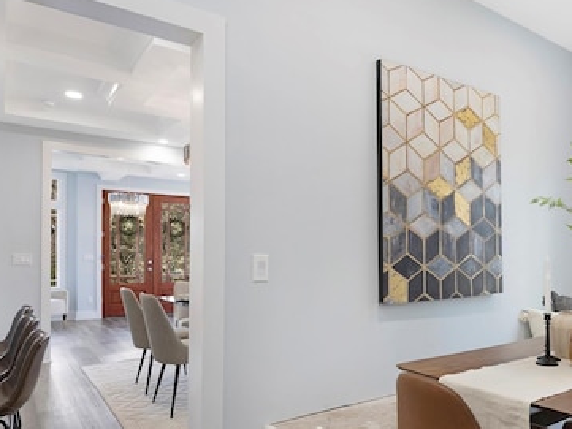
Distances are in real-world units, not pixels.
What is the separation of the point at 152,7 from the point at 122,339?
597 cm

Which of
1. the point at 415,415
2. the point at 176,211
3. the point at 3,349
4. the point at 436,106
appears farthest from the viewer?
the point at 176,211

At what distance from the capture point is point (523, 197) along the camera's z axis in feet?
10.4

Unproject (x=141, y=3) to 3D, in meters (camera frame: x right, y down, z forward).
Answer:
(-0.51, -0.76, 1.94)

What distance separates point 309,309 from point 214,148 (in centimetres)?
84

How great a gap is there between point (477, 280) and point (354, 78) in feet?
4.66

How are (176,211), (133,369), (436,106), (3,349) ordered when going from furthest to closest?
(176,211)
(133,369)
(3,349)
(436,106)

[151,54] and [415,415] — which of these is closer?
[415,415]

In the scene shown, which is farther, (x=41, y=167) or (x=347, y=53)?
(x=41, y=167)

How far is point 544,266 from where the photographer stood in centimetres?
325

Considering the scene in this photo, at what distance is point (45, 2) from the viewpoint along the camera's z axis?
1905 millimetres

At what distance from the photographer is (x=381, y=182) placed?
96.9 inches

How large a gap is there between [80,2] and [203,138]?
1.95 ft

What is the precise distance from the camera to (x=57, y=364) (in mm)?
5479

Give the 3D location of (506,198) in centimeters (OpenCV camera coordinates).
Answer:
(150, -11, 308)

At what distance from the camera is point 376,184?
2477 millimetres

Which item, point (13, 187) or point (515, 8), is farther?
point (13, 187)

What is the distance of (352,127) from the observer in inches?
95.8

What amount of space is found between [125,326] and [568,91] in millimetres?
7299

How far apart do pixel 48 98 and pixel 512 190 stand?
185 inches

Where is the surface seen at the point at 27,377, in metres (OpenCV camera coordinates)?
(-1.04, 0.68, 2.08)

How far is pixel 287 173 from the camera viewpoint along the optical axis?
222 cm

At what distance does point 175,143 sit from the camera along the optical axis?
6.54 meters
